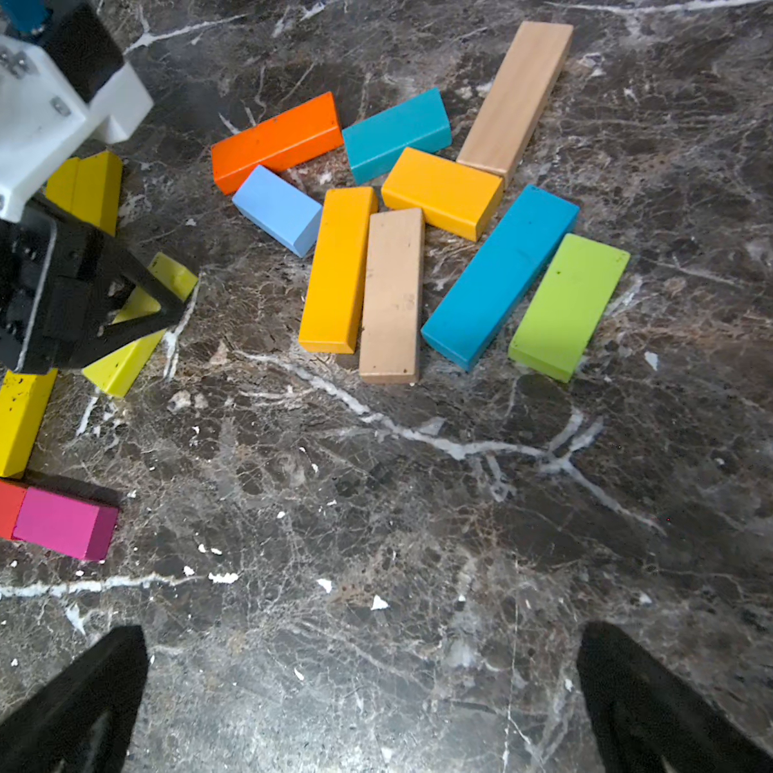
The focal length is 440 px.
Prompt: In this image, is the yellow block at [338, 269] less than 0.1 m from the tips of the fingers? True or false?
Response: false

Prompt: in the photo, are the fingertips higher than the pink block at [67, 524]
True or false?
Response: false

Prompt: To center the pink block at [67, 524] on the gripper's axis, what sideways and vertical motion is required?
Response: 0.170 m left and 0.088 m down

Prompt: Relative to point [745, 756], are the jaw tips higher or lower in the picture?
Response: higher

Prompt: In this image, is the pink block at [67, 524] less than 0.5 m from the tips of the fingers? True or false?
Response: true

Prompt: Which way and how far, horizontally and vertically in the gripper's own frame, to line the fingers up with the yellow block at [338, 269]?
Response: 0.012 m left and 0.039 m up

